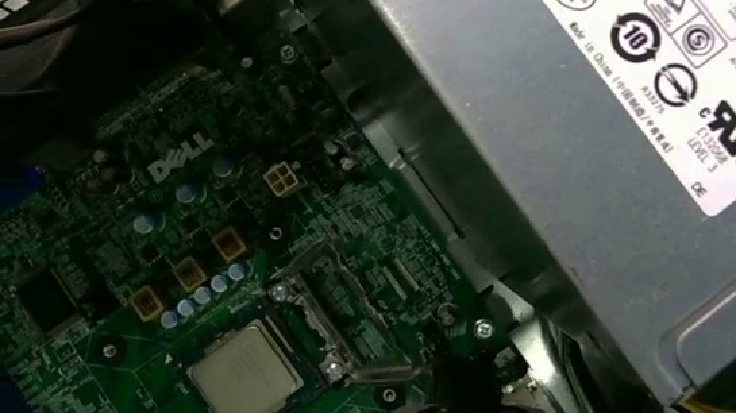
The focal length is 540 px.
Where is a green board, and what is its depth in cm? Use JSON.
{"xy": [346, 286], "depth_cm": 20.5}
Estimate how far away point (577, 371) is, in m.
0.202
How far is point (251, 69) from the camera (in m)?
0.211
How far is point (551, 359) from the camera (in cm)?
21.4
